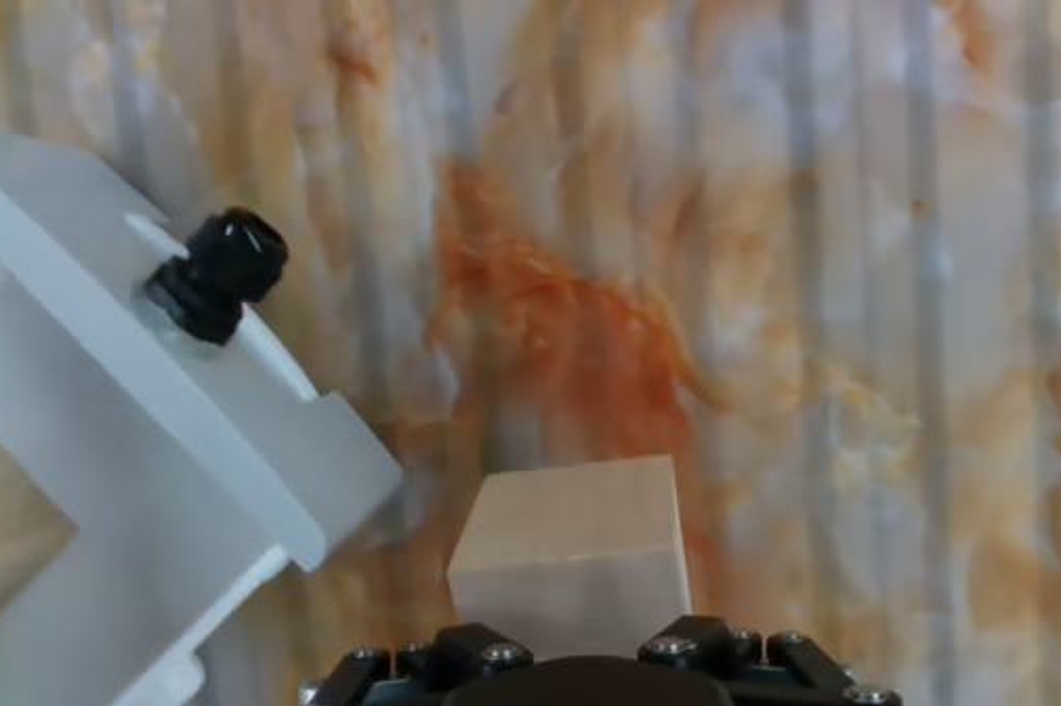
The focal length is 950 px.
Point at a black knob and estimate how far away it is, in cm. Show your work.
Location: (202, 284)
Edge pixels: (175, 322), (270, 227)
Apparent size = √((270 - 175)² + (322 - 227)²) = 134 px
Actual size ≈ 3.8 cm
Distance from the camera = focal length × actual size / apparent size = 950 × 3.8 / 134 = 26.9 cm
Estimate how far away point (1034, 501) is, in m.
0.343
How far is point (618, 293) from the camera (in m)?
0.343
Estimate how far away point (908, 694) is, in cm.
35.5
